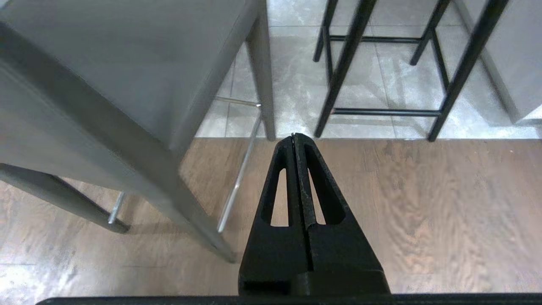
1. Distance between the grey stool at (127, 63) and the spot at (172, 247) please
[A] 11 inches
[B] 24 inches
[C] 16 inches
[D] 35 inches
B
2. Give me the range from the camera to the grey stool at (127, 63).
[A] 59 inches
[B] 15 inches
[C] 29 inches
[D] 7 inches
B
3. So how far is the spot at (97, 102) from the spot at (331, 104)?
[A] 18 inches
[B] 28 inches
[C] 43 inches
B
